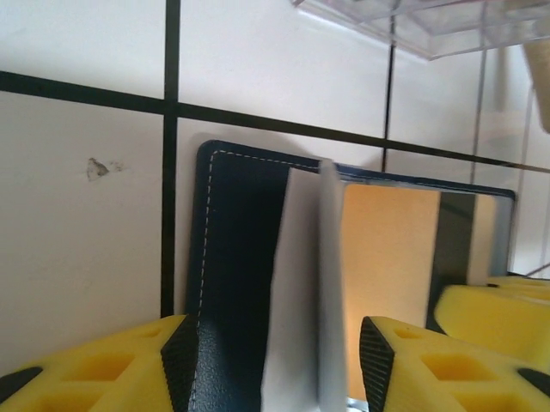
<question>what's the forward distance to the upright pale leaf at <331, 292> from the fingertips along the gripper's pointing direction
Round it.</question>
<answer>2 cm.</answer>
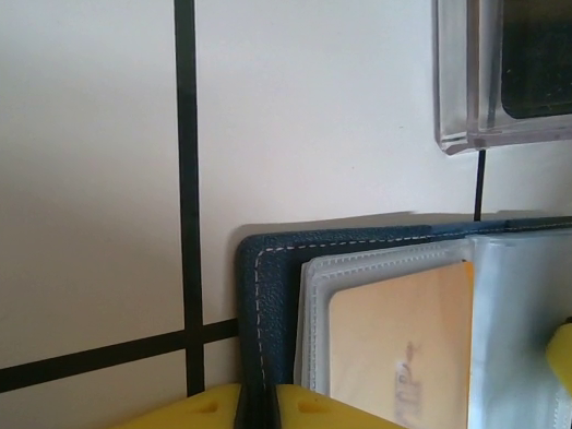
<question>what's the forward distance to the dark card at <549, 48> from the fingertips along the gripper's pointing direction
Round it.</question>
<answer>6 cm.</answer>
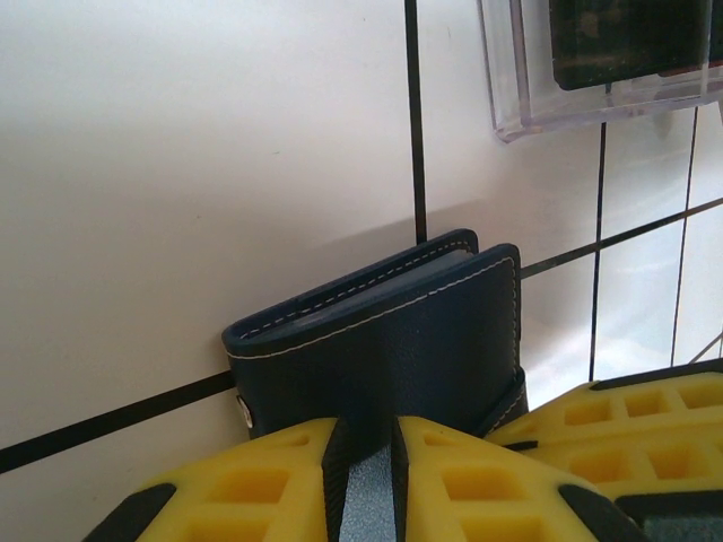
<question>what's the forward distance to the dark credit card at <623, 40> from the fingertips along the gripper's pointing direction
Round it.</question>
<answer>7 cm.</answer>
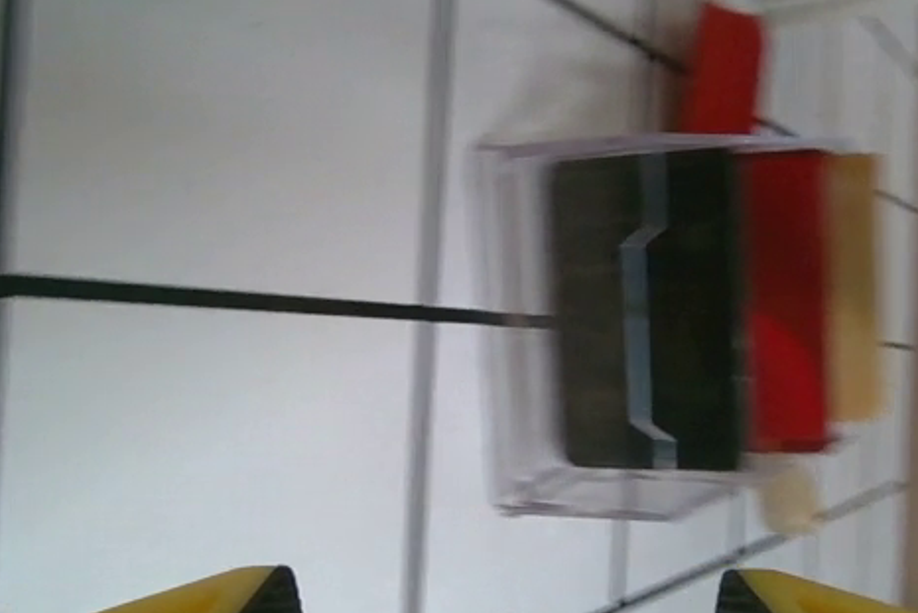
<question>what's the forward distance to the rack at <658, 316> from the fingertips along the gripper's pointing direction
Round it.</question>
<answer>13 cm.</answer>
